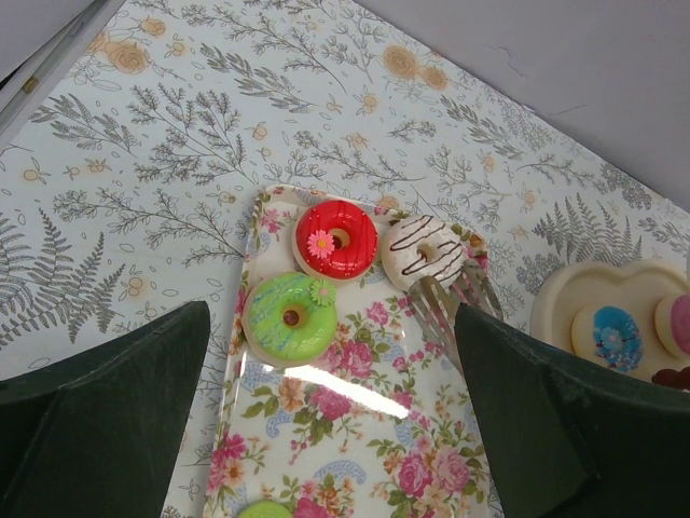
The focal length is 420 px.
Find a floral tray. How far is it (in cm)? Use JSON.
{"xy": [360, 432], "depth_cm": 32.0}
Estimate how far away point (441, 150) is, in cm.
42.1
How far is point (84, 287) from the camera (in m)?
0.29
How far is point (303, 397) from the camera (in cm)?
31.3
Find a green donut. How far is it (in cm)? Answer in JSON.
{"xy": [288, 317], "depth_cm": 29.8}
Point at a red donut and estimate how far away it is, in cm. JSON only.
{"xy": [336, 236], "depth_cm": 32.9}
